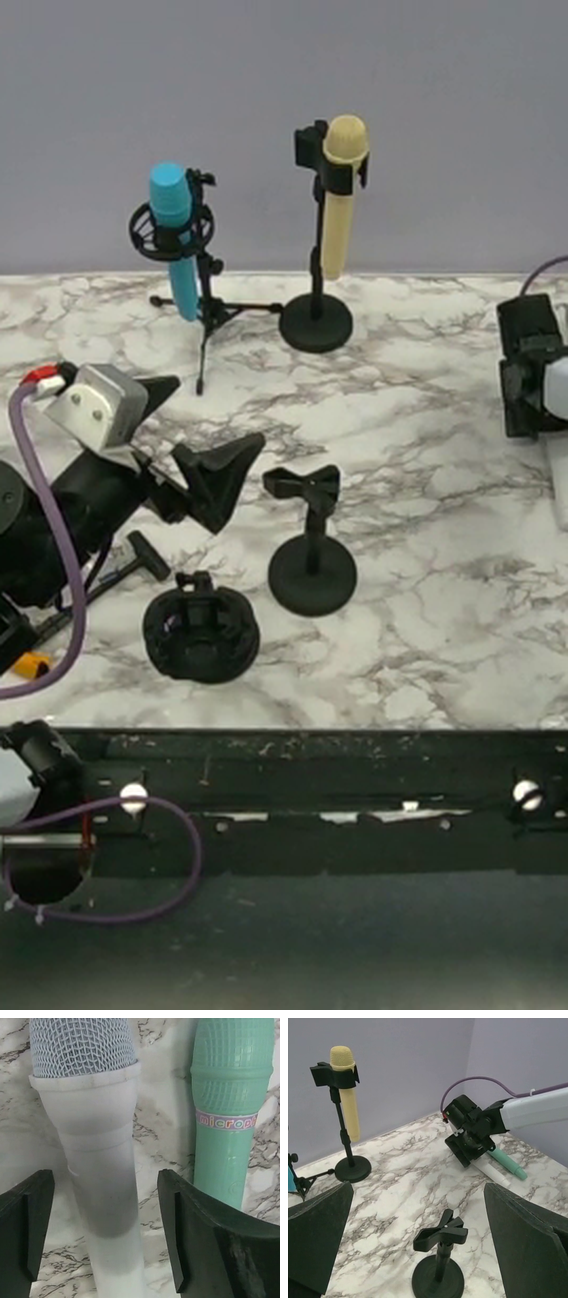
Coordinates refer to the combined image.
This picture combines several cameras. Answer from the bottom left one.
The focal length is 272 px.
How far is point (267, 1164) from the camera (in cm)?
24.1
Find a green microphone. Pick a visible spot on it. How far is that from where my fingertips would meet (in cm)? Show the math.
Where the fingertips would meet: pixel (105, 1176), depth ≈ 14.9 cm
Green microphone: pixel (231, 1111), depth ≈ 15.4 cm
Ahead = object depth − fingertip depth = 15.4 − 14.9 = 0.5 cm
Right of the fingertips ≈ 7.2 cm
Down from the fingertips ≈ -3.6 cm
Distance = √(ahead² + right² + down²) = √(0.5² + 7.2² + (-3.6)²) = 8.1 cm
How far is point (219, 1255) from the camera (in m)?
0.063
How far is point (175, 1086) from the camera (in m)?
0.175
